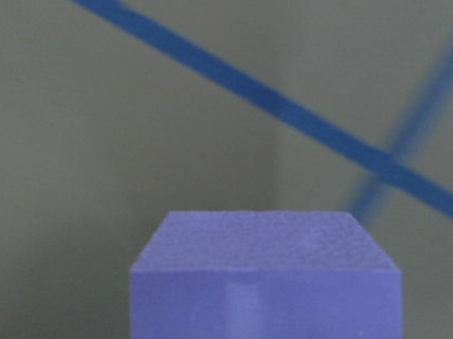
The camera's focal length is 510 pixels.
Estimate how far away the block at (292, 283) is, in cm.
11.5
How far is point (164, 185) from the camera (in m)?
0.219
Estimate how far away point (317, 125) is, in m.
0.226
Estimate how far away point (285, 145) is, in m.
0.225
